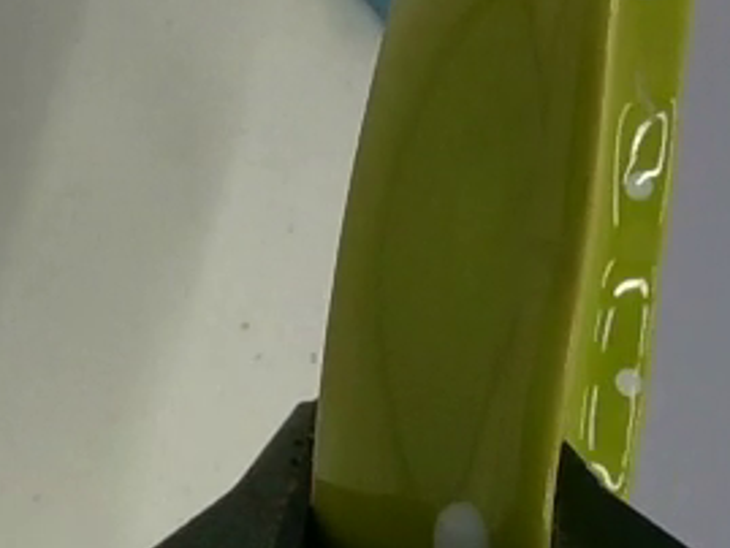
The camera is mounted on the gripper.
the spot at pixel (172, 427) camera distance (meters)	0.43
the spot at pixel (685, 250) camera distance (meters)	0.66
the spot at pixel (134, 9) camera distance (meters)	0.37
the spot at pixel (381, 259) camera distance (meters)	0.10
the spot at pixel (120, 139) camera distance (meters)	0.38
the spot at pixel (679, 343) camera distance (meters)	0.65
